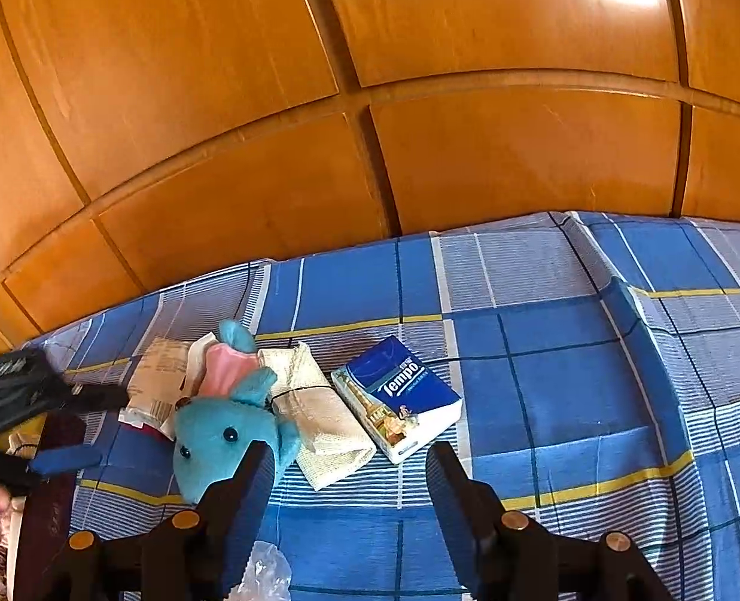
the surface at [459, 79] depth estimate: 304 millimetres
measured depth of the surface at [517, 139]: 336 millimetres
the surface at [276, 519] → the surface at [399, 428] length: 95 millimetres
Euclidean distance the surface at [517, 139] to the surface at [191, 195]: 369 millimetres
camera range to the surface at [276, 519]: 187 millimetres
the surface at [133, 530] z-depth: 193 millimetres
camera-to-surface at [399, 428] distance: 196 millimetres
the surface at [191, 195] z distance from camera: 393 millimetres
